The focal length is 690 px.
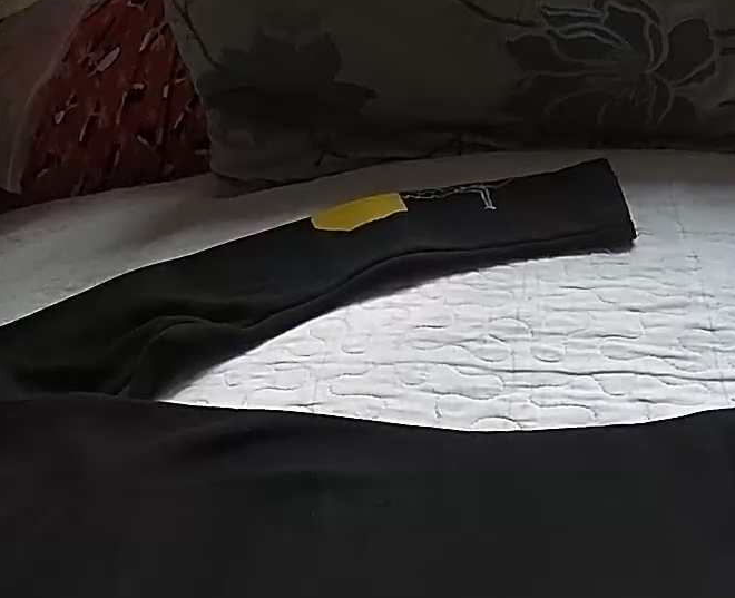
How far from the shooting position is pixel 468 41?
483 millimetres

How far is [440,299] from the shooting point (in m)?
0.370

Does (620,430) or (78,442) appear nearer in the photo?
(620,430)

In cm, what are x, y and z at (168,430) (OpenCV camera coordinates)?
(-9.9, 5.9, 32.3)

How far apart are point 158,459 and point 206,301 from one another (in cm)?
11.4

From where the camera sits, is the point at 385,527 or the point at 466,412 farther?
the point at 466,412

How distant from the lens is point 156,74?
670mm

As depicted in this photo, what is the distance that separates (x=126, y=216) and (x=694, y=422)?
1.777 ft

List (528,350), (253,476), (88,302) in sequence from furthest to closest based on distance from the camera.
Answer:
(88,302) > (528,350) > (253,476)

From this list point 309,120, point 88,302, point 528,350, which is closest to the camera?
point 528,350

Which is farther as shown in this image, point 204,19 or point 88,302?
point 204,19

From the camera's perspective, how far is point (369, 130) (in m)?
0.564

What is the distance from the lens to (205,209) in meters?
0.575

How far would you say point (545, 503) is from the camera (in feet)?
0.807

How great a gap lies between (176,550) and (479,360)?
0.167 metres

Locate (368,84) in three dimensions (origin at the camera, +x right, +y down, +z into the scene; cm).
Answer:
(-0.7, -17.1, 53.1)

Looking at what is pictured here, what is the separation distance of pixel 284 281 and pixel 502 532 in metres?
0.220

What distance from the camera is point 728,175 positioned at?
0.432 m

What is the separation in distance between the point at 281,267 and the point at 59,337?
16.3 cm

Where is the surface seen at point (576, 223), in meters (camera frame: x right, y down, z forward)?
(0.119, -0.046, 0.387)

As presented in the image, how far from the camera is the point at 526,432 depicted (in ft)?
0.917

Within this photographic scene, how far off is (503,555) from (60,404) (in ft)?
0.862

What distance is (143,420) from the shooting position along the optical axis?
0.332 m
